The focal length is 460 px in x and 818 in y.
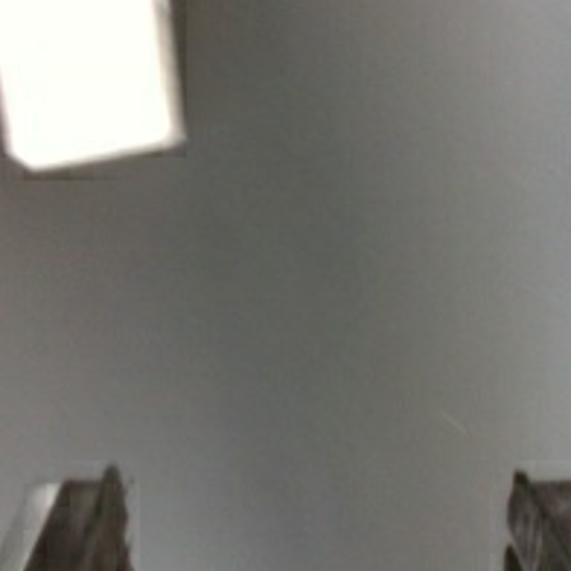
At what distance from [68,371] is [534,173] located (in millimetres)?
145

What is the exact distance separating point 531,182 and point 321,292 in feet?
0.223

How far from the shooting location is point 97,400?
13.7cm

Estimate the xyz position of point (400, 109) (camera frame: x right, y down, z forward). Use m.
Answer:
(0.034, -0.030, 0.137)

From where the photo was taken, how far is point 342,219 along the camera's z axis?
139 mm

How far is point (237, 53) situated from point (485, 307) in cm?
8.8

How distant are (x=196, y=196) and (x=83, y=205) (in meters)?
0.032

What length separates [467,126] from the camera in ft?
0.459

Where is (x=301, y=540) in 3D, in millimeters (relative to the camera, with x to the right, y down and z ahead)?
(5, 45, 147)

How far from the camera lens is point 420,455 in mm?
148

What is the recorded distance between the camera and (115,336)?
13.6cm

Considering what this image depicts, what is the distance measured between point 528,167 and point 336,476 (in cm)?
8.0

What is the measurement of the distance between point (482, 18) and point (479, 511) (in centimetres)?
8.7

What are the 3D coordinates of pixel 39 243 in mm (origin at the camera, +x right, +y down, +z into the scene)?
(-70, -7, 132)

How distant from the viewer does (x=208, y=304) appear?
138mm

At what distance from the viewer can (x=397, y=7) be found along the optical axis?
5.29 inches

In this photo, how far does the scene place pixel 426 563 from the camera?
0.151 m

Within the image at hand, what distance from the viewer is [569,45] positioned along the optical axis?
14.0 centimetres
